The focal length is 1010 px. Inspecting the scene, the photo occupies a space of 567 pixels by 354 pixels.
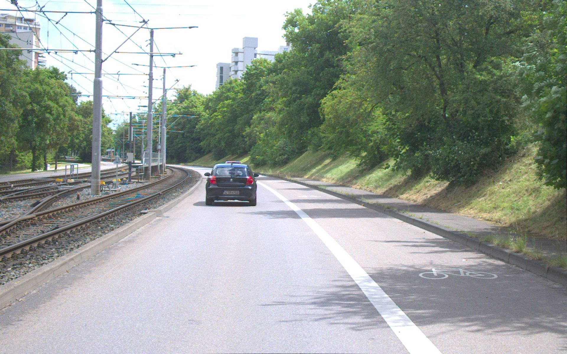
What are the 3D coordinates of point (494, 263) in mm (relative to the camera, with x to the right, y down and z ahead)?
(3230, 1360, 15326)

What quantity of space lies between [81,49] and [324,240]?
24.4 m

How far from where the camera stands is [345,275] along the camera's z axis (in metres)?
13.7

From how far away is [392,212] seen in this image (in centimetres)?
2936

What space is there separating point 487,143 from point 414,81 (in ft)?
16.2

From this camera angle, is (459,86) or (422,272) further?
(459,86)

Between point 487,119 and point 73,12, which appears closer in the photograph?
point 487,119

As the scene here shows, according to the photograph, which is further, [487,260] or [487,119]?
[487,119]

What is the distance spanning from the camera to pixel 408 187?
1546 inches

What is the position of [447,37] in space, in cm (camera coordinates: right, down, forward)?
(504, -413, 3078)

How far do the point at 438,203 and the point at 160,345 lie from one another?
23103 mm

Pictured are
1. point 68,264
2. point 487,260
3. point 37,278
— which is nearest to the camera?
point 37,278

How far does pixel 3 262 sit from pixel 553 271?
751cm

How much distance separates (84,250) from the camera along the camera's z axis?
16016 mm

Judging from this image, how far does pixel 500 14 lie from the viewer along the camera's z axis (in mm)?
28560

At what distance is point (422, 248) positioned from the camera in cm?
1791

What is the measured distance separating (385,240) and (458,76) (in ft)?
37.3

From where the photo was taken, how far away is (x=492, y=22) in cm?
3057

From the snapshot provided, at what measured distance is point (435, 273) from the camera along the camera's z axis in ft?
46.4

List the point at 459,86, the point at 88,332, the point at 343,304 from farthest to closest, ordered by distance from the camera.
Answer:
the point at 459,86, the point at 343,304, the point at 88,332

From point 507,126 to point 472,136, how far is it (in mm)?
1053

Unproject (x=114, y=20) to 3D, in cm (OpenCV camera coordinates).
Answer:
(-686, -624, 4147)

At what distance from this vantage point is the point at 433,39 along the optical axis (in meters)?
29.0
